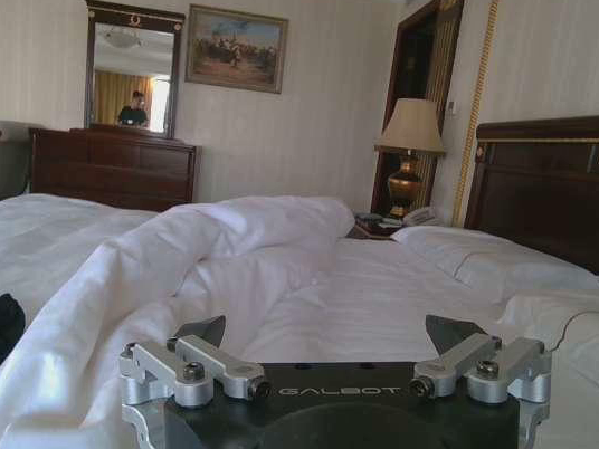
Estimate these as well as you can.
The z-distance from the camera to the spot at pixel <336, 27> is 3.69 meters.
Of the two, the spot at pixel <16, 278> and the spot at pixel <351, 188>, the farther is the spot at pixel <351, 188>.
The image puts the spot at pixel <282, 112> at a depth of 3.76 meters.
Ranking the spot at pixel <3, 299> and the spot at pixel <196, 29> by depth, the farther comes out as the spot at pixel <196, 29>.
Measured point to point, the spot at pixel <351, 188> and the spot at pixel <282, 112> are 0.90 meters apart.
